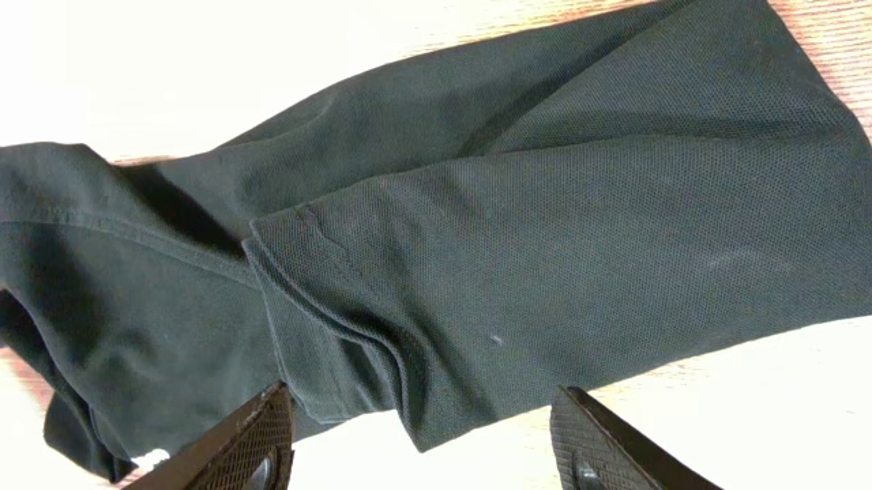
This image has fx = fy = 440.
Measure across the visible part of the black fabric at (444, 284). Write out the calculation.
Real size ≈ 16.6 cm
Edge pixels: (395, 62), (476, 425)
Size in the image = √((476 − 395)² + (425 − 62)²) = 372 px
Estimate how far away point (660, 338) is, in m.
0.178
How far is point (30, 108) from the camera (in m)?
0.258
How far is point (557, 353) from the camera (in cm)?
18.7
